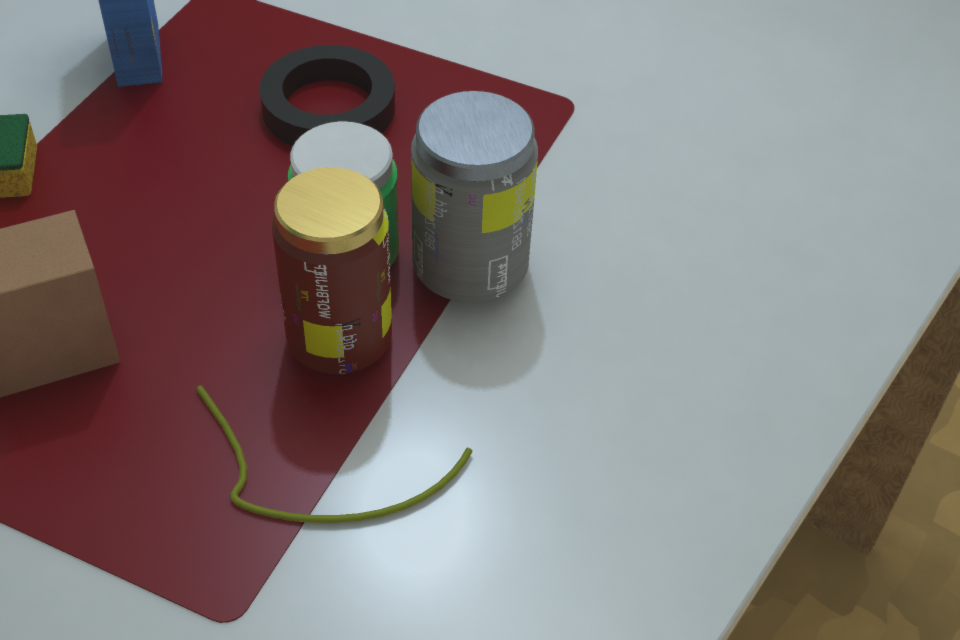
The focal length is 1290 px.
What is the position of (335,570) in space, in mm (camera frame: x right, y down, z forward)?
(-91, 158, 815)

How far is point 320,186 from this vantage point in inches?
33.31

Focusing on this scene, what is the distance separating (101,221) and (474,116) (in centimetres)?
32.2

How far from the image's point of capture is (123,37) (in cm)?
108.4

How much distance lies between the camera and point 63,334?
2.873ft

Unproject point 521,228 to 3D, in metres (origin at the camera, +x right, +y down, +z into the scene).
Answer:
(0.030, -0.066, 0.924)

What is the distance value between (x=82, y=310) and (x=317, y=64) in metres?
0.356

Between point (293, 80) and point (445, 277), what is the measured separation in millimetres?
281

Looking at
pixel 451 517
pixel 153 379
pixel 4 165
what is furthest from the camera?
pixel 4 165

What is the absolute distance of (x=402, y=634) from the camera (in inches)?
30.97

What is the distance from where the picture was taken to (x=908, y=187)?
1069 millimetres

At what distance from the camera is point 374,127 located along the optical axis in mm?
1077

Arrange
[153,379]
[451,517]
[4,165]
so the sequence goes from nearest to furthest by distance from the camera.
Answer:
[451,517], [153,379], [4,165]

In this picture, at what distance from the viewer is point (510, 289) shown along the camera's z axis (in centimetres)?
96.5

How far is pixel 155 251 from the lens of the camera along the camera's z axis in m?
0.992

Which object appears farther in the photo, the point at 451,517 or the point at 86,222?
the point at 86,222

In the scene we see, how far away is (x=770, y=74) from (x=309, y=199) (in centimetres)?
51.6

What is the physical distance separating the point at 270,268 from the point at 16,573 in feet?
0.971

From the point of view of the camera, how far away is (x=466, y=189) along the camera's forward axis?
87.5cm

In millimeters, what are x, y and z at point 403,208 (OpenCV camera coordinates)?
(-61, -89, 1031)

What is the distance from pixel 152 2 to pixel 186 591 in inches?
22.50

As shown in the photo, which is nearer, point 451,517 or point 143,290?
point 451,517
